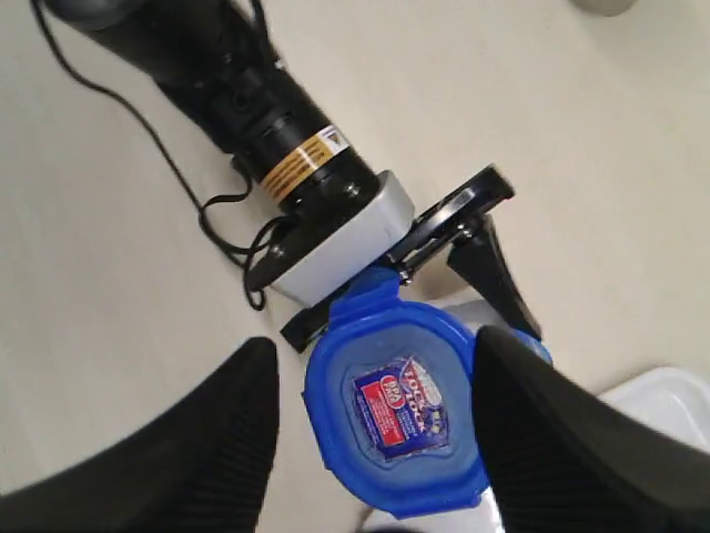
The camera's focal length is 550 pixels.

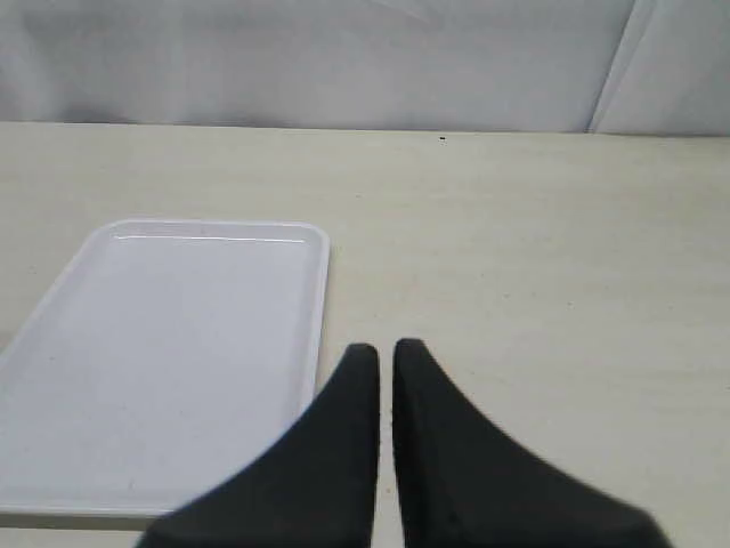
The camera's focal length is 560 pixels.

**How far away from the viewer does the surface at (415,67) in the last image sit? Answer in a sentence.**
Judging by eye, the surface at (415,67) in the last image is 646 mm from the camera.

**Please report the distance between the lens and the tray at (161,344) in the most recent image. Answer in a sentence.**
The camera sees the tray at (161,344) in the most recent image at a depth of 389 mm.

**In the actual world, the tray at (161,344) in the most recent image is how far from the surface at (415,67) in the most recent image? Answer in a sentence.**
Going straight from the tray at (161,344) in the most recent image to the surface at (415,67) in the most recent image covers 426 mm.

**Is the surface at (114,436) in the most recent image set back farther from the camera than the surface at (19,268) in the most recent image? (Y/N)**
N.

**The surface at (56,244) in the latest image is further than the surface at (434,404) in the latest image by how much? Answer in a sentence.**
From the viewpoint, the surface at (56,244) in the latest image is farther than the surface at (434,404) in the latest image by approximately 398 mm.

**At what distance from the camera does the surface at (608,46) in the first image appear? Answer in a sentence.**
From where the picture was taken, the surface at (608,46) in the first image is about 446 mm away.

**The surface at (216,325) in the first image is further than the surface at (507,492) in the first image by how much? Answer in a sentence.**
The surface at (216,325) in the first image is more remote from the camera than the surface at (507,492) in the first image by 291 mm.

